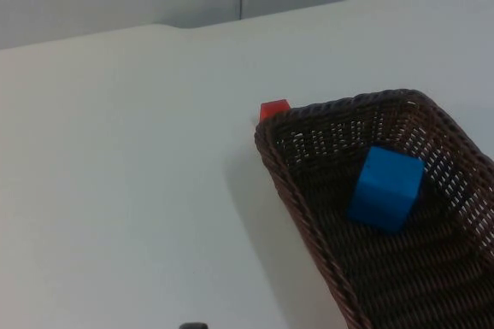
the large block real width: 51mm
depth reading for the large block: 454mm
